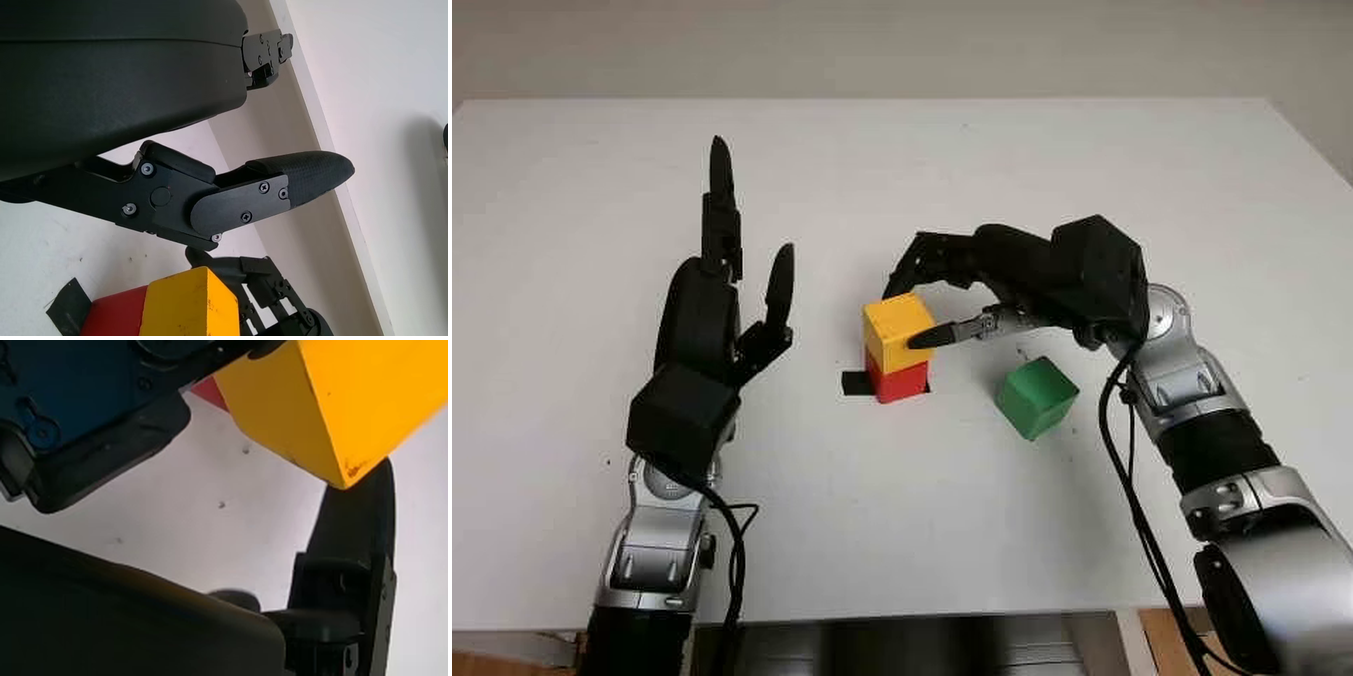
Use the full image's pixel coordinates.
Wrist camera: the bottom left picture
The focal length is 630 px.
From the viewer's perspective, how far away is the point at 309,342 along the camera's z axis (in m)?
0.120

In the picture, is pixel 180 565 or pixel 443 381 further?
pixel 180 565

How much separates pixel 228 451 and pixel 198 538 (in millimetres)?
40

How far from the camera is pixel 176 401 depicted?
8.9cm

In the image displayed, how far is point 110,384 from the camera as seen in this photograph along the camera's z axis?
8.3 cm

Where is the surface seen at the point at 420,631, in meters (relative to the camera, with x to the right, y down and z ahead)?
(0.133, 0.084, 0.432)

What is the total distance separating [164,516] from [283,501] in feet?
0.209

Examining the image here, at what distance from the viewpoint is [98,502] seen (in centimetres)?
23.3

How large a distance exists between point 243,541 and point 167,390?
20.3 centimetres

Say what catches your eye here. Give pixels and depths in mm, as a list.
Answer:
- yellow block (369,361): 133 mm

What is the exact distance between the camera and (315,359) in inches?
4.85

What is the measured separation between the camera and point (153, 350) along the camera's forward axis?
8.4cm

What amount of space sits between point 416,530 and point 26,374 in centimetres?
32.7

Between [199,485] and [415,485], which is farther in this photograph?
[415,485]

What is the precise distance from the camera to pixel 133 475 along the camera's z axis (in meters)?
0.237

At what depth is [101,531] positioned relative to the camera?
240 millimetres

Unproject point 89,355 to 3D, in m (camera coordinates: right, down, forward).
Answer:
(-0.018, -0.020, 0.082)
